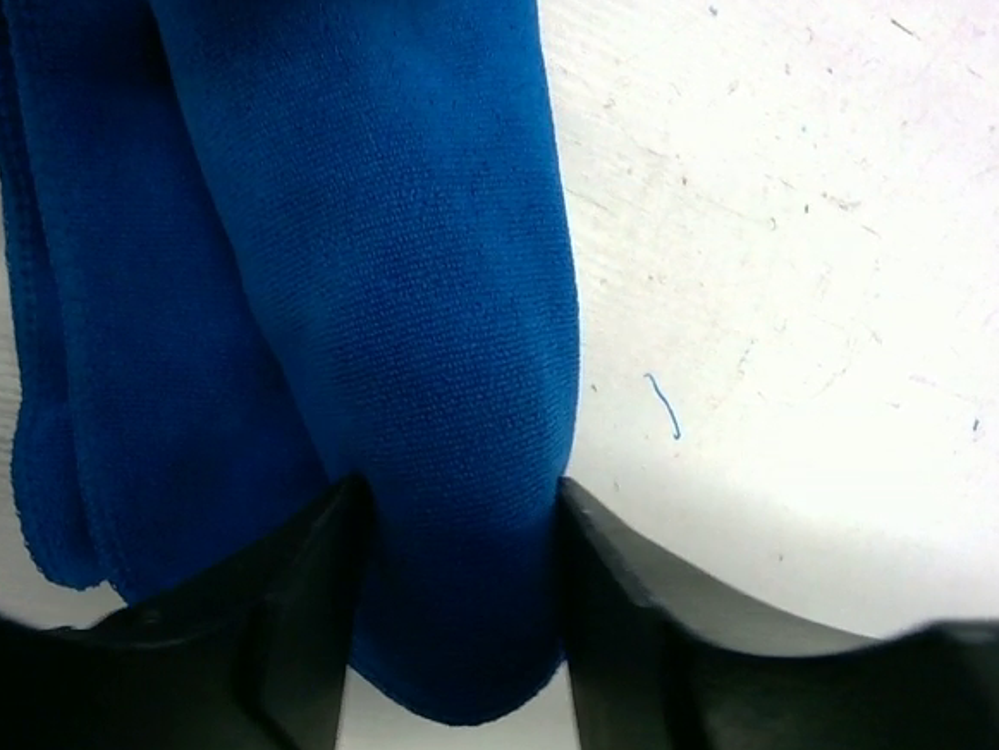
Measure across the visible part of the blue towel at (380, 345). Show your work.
Real size ≈ 12.3 cm
Edge pixels: (22, 381), (576, 326)
Size in the image = √((576 - 22)² + (381 - 326)²) = 557 px
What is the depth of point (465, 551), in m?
0.127
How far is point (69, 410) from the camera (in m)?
0.148
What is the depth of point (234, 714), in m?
0.067
